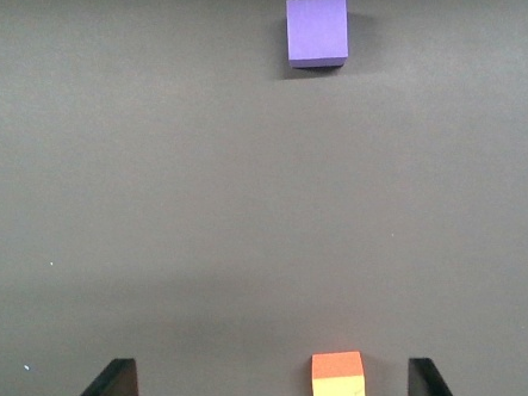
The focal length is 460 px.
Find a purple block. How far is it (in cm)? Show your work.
Position in the image: (318, 42)
Edges: (287, 33), (347, 31)
Span in pixels = sqrt((347 - 287)**2 + (33 - 31)**2) = 60 px
Actual span ~ 6.1 cm
Distance = focal length * actual span / span in pixels = 460 * 6.1 / 60 = 46.8 cm
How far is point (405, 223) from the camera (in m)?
0.558
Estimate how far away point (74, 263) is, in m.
0.584
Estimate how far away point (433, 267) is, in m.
0.565
